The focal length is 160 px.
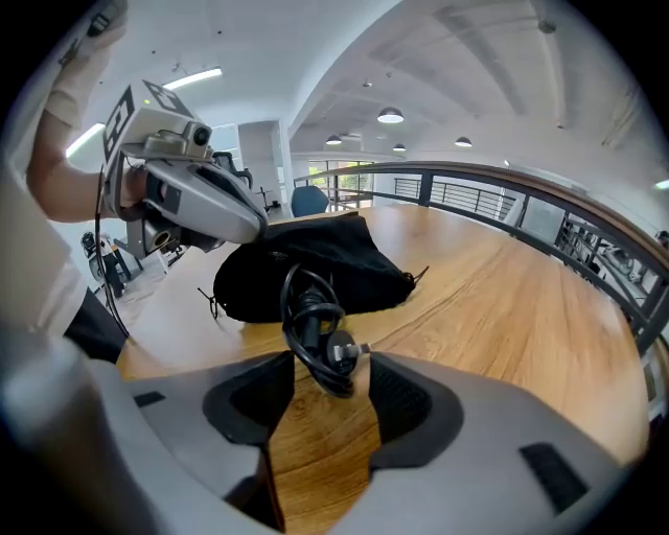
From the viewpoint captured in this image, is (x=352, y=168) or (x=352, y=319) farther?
(x=352, y=168)

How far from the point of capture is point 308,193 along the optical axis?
159.5 centimetres

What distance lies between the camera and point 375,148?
4.883 m

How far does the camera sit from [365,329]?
14.7cm

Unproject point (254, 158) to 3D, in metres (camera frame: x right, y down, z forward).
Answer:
(-2.371, -3.429, 3.785)

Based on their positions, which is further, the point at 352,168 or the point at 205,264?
the point at 352,168

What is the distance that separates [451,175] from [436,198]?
248.51 inches

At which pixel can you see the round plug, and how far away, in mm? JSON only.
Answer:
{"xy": [342, 353], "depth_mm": 94}

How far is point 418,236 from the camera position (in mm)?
342

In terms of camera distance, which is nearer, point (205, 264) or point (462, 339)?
point (462, 339)

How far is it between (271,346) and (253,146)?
5.399 metres

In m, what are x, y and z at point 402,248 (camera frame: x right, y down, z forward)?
(0.135, -0.049, 0.292)

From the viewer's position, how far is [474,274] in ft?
0.683

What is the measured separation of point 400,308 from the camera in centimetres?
16.5

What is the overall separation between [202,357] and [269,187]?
5.704 metres

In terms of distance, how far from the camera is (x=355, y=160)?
514.1cm

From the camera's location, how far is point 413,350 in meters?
0.123

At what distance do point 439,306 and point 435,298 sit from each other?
0.048 ft
